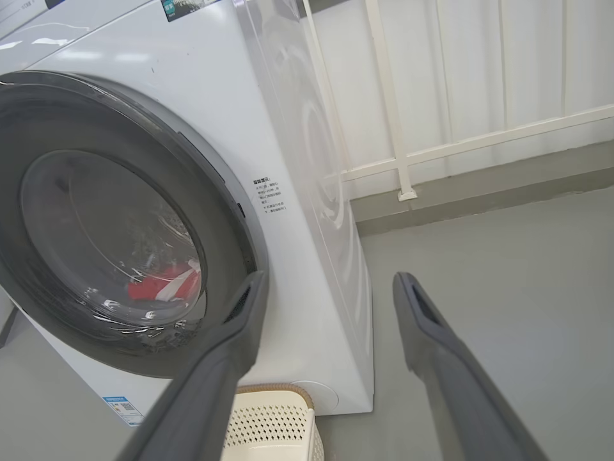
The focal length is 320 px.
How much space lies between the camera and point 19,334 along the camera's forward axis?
1.591m

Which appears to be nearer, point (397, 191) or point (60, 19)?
point (60, 19)

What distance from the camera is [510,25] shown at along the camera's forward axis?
1.076 metres

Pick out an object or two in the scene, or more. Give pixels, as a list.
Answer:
- washing machine (295, 128)

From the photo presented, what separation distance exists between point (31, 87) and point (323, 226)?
0.385 meters

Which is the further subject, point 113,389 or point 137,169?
point 113,389

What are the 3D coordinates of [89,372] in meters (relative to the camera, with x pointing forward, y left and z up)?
(0.654, 0.464, -0.303)

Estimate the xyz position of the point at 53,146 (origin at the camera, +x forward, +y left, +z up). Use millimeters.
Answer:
(411, 323, 107)

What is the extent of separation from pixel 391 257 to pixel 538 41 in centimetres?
90.9

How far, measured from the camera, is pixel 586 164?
1.082 metres

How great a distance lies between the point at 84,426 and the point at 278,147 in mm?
979

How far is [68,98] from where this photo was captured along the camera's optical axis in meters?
0.347

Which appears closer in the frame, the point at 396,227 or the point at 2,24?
the point at 2,24

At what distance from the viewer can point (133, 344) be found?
0.556 metres

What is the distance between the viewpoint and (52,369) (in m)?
1.173

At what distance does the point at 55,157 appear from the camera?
453mm

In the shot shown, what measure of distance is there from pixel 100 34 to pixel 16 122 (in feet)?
0.487

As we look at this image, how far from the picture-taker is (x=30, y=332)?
1573mm
